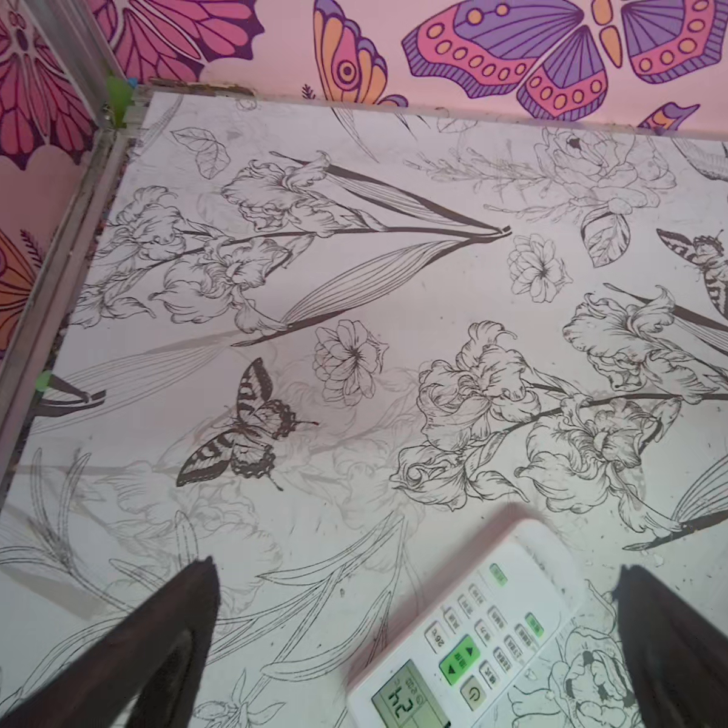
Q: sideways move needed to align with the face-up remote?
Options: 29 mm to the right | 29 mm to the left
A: 29 mm to the right
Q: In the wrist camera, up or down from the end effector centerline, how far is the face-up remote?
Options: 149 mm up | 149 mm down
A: 149 mm down
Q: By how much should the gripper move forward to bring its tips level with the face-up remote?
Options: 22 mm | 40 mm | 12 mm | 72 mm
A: 72 mm
